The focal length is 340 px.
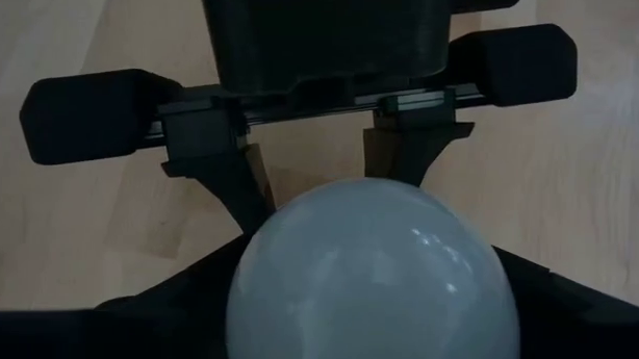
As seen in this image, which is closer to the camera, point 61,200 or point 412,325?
point 412,325

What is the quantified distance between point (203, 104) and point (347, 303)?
0.261ft

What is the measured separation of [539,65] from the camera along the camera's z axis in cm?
11.3

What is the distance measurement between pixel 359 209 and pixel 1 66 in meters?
0.256

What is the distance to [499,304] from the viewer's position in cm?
6.7

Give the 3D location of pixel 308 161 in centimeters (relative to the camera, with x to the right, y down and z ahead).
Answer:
(-0.7, -1.1, 21.8)

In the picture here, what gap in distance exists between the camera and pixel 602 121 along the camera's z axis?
0.816ft

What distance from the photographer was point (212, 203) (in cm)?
20.7

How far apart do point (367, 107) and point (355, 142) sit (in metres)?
0.092

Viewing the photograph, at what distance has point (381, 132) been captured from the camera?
141mm

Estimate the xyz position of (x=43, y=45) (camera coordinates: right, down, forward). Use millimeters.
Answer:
(-173, -84, 212)

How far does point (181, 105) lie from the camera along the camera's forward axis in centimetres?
11.0

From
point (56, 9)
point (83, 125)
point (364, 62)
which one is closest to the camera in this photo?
point (364, 62)

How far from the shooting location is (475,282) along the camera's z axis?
0.217ft

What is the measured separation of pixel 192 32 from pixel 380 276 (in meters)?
0.220

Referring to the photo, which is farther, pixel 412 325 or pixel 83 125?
pixel 83 125

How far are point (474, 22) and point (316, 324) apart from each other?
26.3cm

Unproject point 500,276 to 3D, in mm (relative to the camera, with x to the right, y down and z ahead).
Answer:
(40, 21, 73)

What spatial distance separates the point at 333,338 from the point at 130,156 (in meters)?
0.190

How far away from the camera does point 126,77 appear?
0.101 m

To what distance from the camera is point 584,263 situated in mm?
227

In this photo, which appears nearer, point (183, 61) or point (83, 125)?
point (83, 125)

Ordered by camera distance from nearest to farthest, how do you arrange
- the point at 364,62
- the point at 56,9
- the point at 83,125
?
the point at 364,62 < the point at 83,125 < the point at 56,9
